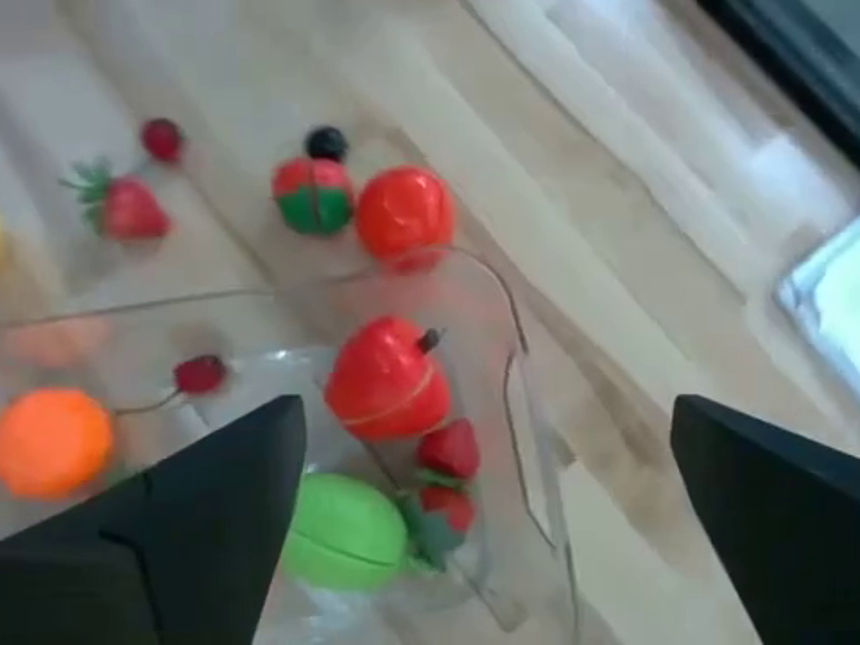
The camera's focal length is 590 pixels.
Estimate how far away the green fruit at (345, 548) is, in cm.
25.2
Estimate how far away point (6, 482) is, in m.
0.258
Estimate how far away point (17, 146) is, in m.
0.333
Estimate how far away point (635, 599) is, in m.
0.305
